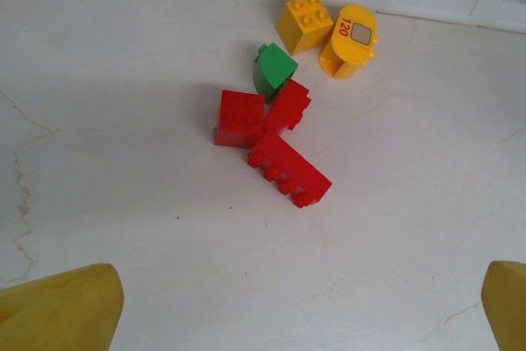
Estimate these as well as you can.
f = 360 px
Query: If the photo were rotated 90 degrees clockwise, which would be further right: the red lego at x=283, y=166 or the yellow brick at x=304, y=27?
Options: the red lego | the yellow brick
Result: the yellow brick
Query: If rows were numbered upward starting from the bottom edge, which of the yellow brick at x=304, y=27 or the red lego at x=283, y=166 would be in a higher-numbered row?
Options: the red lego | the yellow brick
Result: the yellow brick
